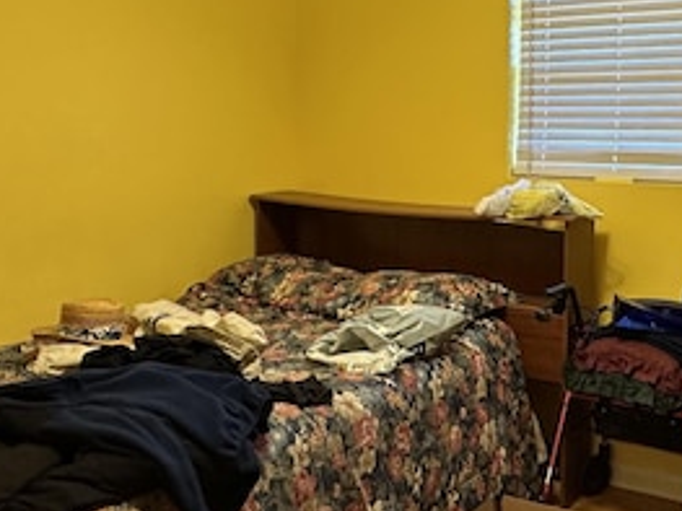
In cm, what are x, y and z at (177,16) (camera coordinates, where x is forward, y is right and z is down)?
(379, -68, -101)

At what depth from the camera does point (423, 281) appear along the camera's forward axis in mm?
3371

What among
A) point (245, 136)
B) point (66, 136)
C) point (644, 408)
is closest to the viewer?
point (644, 408)

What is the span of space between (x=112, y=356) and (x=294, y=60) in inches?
83.1

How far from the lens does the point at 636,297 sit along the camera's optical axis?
341 cm

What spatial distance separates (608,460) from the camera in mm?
3530

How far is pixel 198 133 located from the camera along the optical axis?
3.95m

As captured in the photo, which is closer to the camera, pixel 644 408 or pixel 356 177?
pixel 644 408

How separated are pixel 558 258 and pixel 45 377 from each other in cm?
190

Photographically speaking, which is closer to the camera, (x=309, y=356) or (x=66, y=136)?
(x=309, y=356)

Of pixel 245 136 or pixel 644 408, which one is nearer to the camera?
pixel 644 408

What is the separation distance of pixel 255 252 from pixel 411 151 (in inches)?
34.2

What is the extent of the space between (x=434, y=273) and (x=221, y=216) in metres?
1.01

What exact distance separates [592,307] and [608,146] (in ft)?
2.10

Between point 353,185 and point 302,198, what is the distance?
279 mm

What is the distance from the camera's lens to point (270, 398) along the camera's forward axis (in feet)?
7.98

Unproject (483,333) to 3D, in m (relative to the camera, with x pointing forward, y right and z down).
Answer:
(3.20, 0.51, 0.27)

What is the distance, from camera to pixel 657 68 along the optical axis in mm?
3279

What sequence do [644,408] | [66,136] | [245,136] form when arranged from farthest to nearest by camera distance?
[245,136], [66,136], [644,408]

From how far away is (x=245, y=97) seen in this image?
163 inches

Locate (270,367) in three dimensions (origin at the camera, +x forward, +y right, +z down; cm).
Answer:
(288, -20, 33)

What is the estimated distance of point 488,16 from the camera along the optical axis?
144 inches

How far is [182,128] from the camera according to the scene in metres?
3.88
